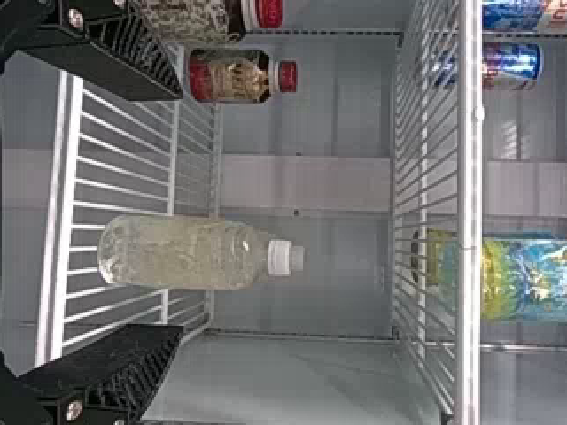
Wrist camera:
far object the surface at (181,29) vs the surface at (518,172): The surface at (518,172).
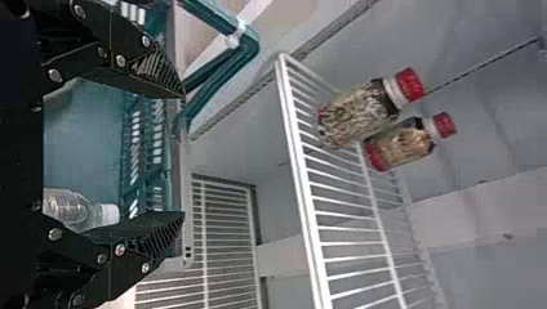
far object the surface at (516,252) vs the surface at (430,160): The surface at (430,160).
